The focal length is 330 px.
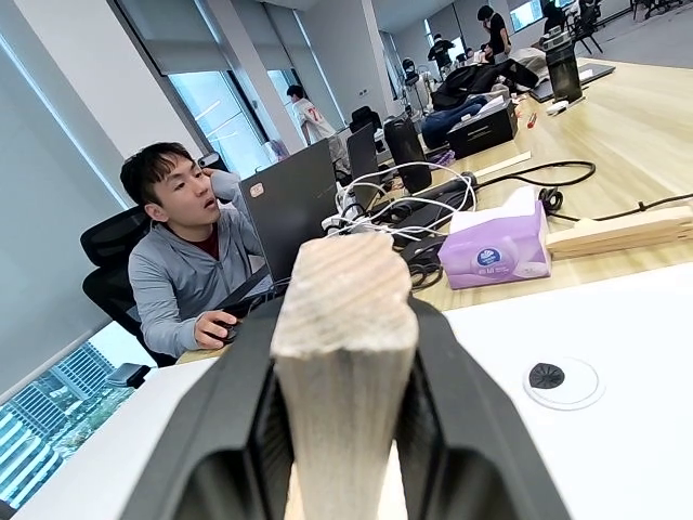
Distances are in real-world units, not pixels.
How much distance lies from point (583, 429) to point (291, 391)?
0.259 m

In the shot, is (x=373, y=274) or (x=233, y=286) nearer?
(x=373, y=274)

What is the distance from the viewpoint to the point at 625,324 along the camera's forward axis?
28.7 cm

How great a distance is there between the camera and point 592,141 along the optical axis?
680 mm

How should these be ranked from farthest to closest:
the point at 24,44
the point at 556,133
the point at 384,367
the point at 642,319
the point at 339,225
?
the point at 24,44 → the point at 556,133 → the point at 339,225 → the point at 642,319 → the point at 384,367

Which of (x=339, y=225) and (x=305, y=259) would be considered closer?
(x=305, y=259)

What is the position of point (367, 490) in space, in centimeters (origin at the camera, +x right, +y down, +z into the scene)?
(0.5, 5.3, 8.3)

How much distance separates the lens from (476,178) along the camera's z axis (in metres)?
0.825

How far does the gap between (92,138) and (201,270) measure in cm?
102.5

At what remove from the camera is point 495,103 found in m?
1.096

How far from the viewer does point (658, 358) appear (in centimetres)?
25.0

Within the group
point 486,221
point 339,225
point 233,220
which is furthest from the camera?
point 233,220

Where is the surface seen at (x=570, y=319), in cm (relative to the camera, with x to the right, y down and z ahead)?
(21.8, 3.9, 32.1)

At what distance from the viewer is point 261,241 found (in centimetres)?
63.6

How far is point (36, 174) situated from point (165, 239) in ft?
3.218

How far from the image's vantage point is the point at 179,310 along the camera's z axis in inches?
39.70

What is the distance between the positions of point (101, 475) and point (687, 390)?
664 mm

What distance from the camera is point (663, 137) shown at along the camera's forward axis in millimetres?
554

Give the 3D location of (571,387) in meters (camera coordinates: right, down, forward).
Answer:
(0.180, 0.087, 0.263)

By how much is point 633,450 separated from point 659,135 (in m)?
0.618

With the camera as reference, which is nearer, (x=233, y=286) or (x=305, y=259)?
(x=305, y=259)

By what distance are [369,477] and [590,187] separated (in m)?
0.622

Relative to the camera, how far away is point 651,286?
0.306 meters
